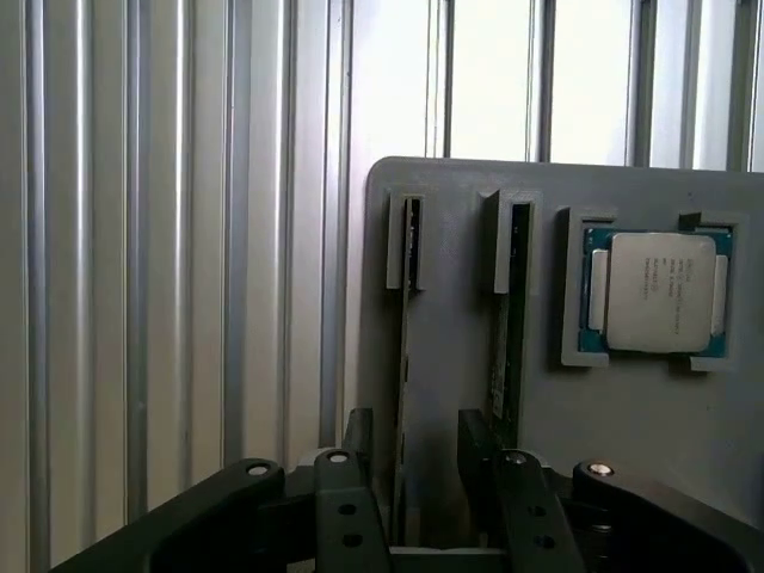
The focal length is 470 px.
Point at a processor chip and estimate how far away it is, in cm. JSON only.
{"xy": [661, 273], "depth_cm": 16.6}
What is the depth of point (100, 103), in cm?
19.0
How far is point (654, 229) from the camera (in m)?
0.179
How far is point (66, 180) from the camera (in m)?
0.191
